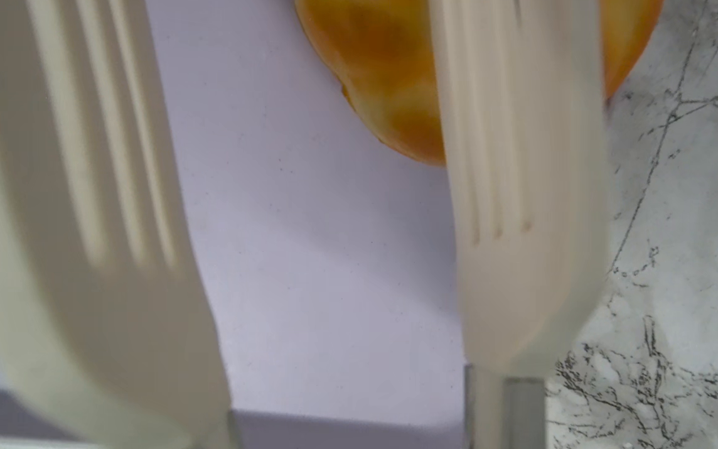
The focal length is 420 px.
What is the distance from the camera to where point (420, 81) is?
114mm

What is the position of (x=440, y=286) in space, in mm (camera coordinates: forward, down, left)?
(153, 22, -30)

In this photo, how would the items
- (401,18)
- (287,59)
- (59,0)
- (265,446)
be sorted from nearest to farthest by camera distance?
(59,0)
(401,18)
(287,59)
(265,446)

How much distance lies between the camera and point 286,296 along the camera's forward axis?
0.148 metres

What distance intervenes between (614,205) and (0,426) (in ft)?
0.734

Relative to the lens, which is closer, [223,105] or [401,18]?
[401,18]

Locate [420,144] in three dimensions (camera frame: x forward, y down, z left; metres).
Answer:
(0.120, -0.021, -0.018)

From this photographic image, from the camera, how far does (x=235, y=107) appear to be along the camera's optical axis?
0.132m

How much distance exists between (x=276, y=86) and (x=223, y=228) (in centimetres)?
4.5

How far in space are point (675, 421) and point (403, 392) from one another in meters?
0.143

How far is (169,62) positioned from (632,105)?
0.506ft

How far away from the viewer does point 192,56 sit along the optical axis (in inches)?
5.01

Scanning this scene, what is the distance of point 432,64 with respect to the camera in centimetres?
11.3

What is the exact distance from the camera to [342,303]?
0.151 metres

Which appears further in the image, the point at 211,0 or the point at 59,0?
the point at 211,0

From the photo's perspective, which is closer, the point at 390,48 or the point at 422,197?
the point at 390,48

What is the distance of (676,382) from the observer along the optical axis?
0.602 ft

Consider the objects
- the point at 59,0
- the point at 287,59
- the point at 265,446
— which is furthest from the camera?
the point at 265,446

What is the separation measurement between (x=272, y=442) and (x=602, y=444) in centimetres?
15.4

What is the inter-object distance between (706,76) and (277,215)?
0.162 metres

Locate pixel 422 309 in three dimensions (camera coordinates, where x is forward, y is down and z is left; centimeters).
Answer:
(15.5, 3.0, -2.4)

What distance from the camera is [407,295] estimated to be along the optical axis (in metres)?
0.153

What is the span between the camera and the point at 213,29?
126mm
